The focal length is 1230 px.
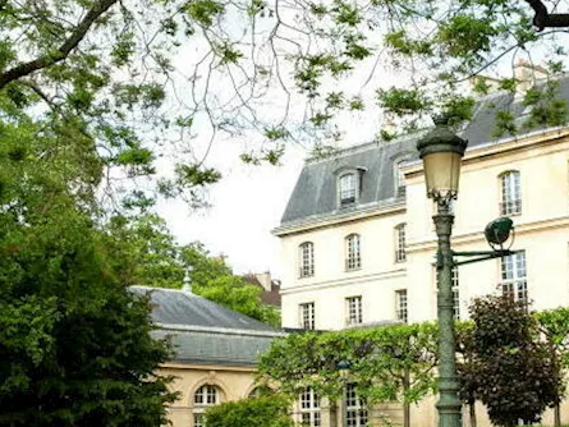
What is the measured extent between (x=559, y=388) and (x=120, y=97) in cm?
2040

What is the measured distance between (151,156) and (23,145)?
2.71 metres

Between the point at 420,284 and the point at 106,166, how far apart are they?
34.1 meters

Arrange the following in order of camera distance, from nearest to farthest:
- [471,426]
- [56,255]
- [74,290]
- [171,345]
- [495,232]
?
[495,232], [56,255], [74,290], [171,345], [471,426]

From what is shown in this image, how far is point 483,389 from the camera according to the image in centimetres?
3046

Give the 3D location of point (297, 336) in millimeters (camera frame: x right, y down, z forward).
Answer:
(471, 4492, 44517)

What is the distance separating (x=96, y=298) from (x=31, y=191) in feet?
33.4

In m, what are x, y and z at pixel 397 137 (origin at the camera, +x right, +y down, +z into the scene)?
(1.27, -0.85, 13.81)

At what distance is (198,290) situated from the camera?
6774 cm

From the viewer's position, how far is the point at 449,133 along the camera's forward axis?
34.9ft

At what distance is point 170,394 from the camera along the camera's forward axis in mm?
32120

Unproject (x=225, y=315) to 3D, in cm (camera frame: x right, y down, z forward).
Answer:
(-234, 406, 4889)

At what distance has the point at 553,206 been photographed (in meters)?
43.2

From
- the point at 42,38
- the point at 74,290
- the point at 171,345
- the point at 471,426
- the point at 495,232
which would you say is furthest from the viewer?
the point at 471,426

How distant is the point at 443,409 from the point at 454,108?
3336mm

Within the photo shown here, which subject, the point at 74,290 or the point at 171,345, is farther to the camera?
the point at 171,345

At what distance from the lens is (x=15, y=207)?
18.1 m

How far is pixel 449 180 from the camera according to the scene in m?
10.6

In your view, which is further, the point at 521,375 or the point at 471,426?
the point at 471,426

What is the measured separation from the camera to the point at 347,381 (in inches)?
1688

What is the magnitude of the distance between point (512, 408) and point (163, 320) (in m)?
18.4

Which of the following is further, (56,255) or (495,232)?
(56,255)

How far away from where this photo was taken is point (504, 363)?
30.3m
